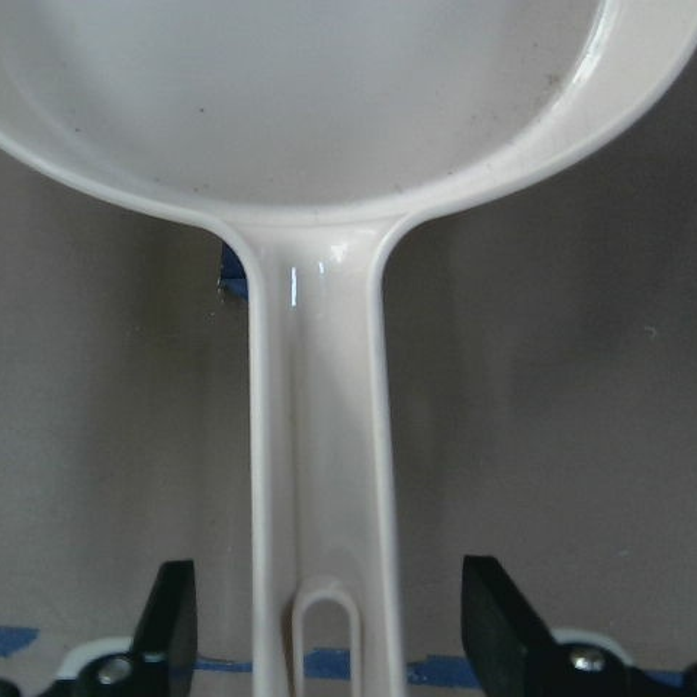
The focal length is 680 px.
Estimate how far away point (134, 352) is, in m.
0.22
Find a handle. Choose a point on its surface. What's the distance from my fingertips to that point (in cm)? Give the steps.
Where the fingertips would meet: at (325, 591), depth ~ 16.0 cm
Handle: at (320, 402), depth ~ 15.6 cm
Ahead = object depth - fingertip depth = 15.6 - 16.0 = -0.4 cm
Right of the fingertips ~ -0.2 cm
Down from the fingertips ~ -4.5 cm
Total distance = sqrt(ahead**2 + right**2 + down**2) = sqrt((-0.4)**2 + (-0.2)**2 + (-4.5)**2) = 4.5 cm
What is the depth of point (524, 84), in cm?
20.3
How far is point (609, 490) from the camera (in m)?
0.21
